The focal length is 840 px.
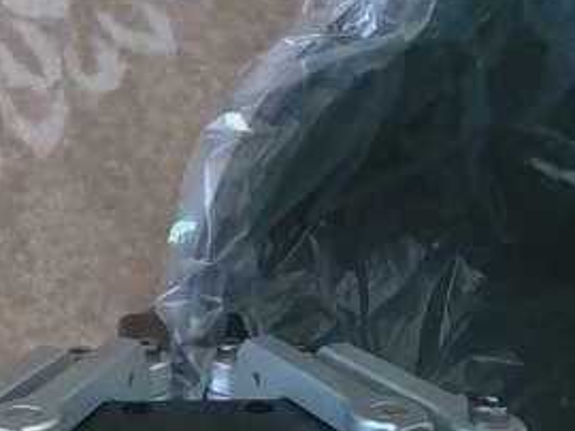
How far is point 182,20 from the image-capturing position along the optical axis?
524 mm

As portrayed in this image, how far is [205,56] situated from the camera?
0.52m

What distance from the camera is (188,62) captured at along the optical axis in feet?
1.69

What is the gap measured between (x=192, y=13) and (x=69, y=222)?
0.526 ft

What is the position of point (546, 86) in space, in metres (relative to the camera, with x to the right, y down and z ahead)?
(0.064, -0.033, 0.225)

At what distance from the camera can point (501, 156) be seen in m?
0.24

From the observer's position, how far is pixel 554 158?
245 millimetres

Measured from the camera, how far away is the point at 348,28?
0.18 meters

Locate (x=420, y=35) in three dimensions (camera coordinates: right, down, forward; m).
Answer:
(0.029, -0.041, 0.194)

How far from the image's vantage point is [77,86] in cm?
49.2

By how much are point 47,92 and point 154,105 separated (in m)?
0.07

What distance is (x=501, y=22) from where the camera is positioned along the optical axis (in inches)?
8.04

